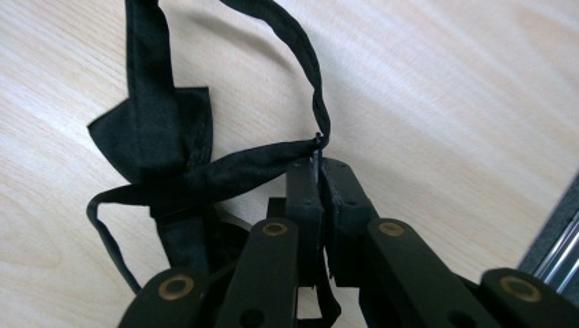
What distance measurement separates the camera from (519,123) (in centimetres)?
12.6

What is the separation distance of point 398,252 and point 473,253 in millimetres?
86

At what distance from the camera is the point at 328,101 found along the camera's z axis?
12.5 centimetres

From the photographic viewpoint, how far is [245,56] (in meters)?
0.124

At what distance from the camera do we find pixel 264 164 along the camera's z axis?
0.099 meters

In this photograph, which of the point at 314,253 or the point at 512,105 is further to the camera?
the point at 512,105

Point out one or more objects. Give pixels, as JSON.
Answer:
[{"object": "black bow tie", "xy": [160, 146]}]

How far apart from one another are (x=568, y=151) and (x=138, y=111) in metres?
0.175

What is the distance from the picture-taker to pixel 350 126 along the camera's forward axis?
0.411 feet

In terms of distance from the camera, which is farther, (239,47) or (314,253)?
(239,47)

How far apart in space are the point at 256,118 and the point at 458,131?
0.086m

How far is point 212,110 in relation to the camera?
0.125 metres

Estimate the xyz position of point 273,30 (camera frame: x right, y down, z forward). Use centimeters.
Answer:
(-0.6, -5.6, 12.3)

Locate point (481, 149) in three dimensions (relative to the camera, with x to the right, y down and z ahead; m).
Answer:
(0.083, -0.006, 0.126)

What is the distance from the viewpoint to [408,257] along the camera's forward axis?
62 millimetres

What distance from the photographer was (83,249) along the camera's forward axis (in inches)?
4.92
